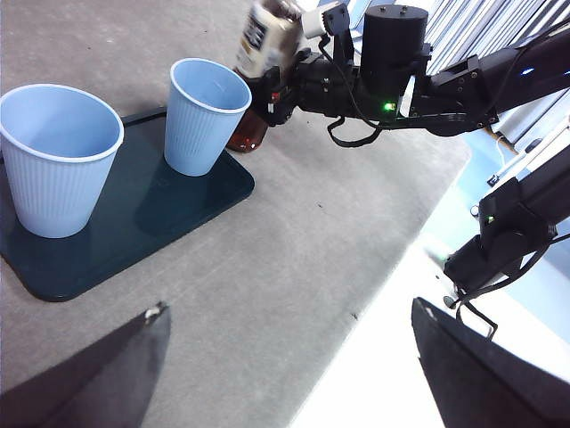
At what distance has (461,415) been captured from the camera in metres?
0.093

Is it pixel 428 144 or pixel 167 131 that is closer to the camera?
pixel 167 131

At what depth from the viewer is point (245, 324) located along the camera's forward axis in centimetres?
38.4

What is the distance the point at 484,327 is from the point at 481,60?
13.48 inches

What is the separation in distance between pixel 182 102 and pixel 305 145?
26.7 cm

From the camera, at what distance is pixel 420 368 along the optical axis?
44.2 centimetres

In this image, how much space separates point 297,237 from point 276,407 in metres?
0.198

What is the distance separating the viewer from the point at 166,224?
1.349 feet

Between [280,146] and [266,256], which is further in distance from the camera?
[280,146]

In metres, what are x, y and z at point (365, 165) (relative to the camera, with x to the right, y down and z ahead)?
(0.122, -0.081, 0.664)

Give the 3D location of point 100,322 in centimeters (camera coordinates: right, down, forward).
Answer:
(-15.4, 8.7, 32.7)

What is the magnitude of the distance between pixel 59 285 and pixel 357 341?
286 millimetres

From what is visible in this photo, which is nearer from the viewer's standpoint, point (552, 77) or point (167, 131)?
point (552, 77)

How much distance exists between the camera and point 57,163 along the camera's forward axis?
0.275 metres

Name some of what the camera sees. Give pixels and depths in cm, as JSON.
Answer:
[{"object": "bottle", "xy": [267, 31], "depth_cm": 42.5}, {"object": "tray", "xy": [152, 215], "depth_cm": 41.1}]

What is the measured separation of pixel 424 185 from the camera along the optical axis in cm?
70.6

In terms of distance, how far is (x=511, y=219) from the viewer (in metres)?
0.494

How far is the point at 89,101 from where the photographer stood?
0.326m
